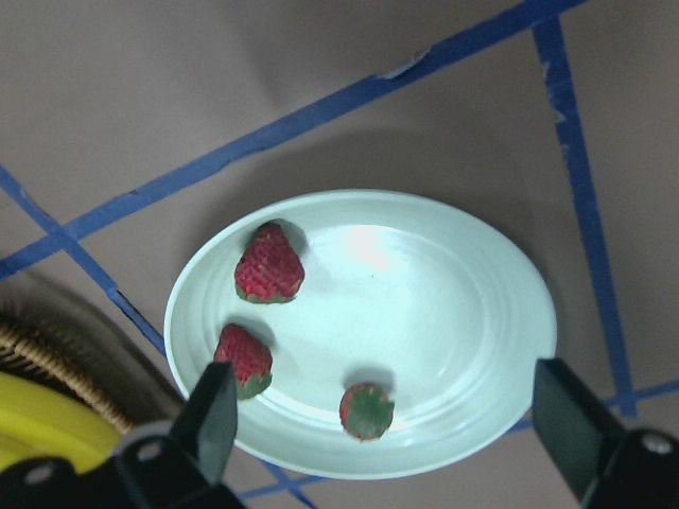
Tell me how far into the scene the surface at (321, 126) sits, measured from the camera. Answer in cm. 20.8 centimeters
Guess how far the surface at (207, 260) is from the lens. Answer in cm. 22.4 centimeters
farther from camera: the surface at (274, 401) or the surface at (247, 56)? the surface at (274, 401)
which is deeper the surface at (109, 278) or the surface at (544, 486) the surface at (544, 486)
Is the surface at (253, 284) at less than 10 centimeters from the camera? no
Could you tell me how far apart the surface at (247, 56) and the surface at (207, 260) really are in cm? 8.9 centimeters
